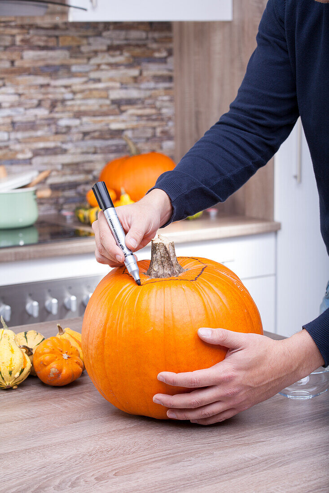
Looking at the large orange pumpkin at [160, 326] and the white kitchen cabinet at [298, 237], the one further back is the white kitchen cabinet.
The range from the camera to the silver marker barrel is 1.23 m.
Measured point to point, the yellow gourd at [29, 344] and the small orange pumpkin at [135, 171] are 1.28 m apart.
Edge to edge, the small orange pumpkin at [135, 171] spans 0.23 m.
